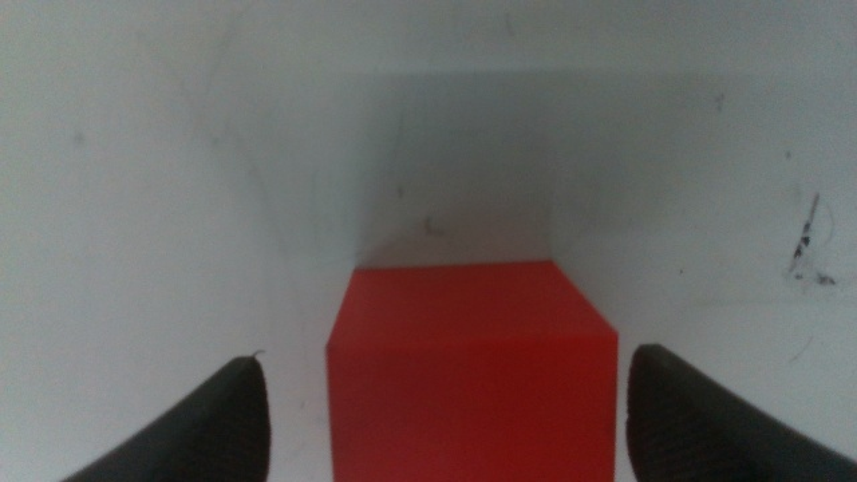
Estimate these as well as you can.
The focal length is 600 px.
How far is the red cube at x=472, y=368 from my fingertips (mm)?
15 millimetres
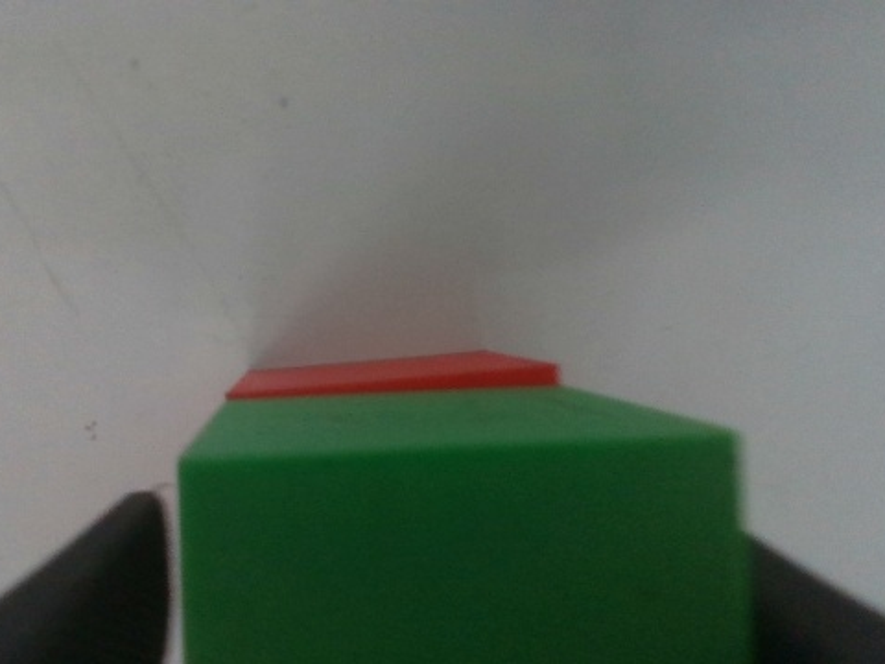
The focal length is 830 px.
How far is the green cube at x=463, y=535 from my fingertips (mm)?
48 millimetres
